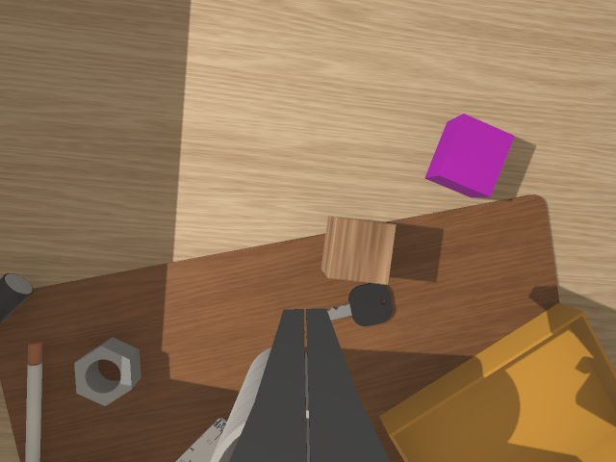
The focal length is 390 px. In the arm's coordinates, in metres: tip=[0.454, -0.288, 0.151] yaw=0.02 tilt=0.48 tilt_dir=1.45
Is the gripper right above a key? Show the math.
Key: at (366, 305)
Going straight down, the gripper lands at: (289, 261)
Error right in the image ≈ 0.049 m
Error up in the image ≈ -0.032 m
Image right, in the arm's axes = (cos(yaw), sin(yaw)) = (cos(0.02), sin(0.02)) = (1.000, 0.020)
Image up, in the arm's axes = (-sin(yaw), cos(yaw)) = (-0.020, 1.000)
Move = error right * image right + error up * image up = 0.049 * (1.000, 0.020) + (-0.032) * (-0.020, 1.000) = (0.050, -0.031) m
New position = tip + move = (0.454, -0.288) + (0.050, -0.031) = (0.504, -0.319) m
Length of the move = sqrt(0.050^2 + (-0.031)^2) = 0.059 m
Lined up (within 0.02 m)? 0.059 >= 0.02, so no
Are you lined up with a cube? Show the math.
Cube: at (358, 250)
Going straight down, the gripper lands at: (289, 261)
Error right in the image ≈ 0.038 m
Error up in the image ≈ 0.009 m
Image right, in the arm's axes = (cos(yaw), sin(yaw)) = (cos(0.02), sin(0.02)) = (1.000, 0.020)
Image up, in the arm's axes = (-sin(yaw), cos(yaw)) = (-0.020, 1.000)
Move = error right * image right + error up * image up = 0.038 * (1.000, 0.020) + 0.009 * (-0.020, 1.000) = (0.038, 0.010) m
New position = tip + move = (0.454, -0.288) + (0.038, 0.010) = (0.492, -0.278) m
Length of the move = sqrt(0.038^2 + 0.010^2) = 0.039 m
Lined up (within 0.02 m)? 0.039 >= 0.02, so no
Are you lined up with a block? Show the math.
Block: at (470, 157)
Going straight down, the gripper lands at: (289, 261)
Error right in the image ≈ 0.112 m
Error up in the image ≈ 0.063 m
Image right, in the arm's axes = (cos(yaw), sin(yaw)) = (cos(0.02), sin(0.02)) = (1.000, 0.020)
Image up, in the arm's axes = (-sin(yaw), cos(yaw)) = (-0.020, 1.000)
Move = error right * image right + error up * image up = 0.112 * (1.000, 0.020) + 0.063 * (-0.020, 1.000) = (0.111, 0.065) m
New position = tip + move = (0.454, -0.288) + (0.111, 0.065) = (0.565, -0.223) m
Length of the move = sqrt(0.111^2 + 0.065^2) = 0.129 m
Lined up (within 0.02 m)? 0.129 >= 0.02, so no
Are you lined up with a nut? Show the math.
Nut: at (100, 384)
Going straight down, the gripper lands at: (289, 261)
Error right in the image ≈ -0.120 m
Error up in the image ≈ -0.072 m
Image right, in the arm's axes = (cos(yaw), sin(yaw)) = (cos(0.02), sin(0.02)) = (1.000, 0.020)
Image up, in the arm's axes = (-sin(yaw), cos(yaw)) = (-0.020, 1.000)
Move = error right * image right + error up * image up = -0.120 * (1.000, 0.020) + (-0.072) * (-0.020, 1.000) = (-0.119, -0.074) m
New position = tip + move = (0.454, -0.288) + (-0.119, -0.074) = (0.335, -0.362) m
Length of the move = sqrt((-0.119)^2 + (-0.074)^2) = 0.140 m
Lined up (within 0.02 m)? 0.140 >= 0.02, so no
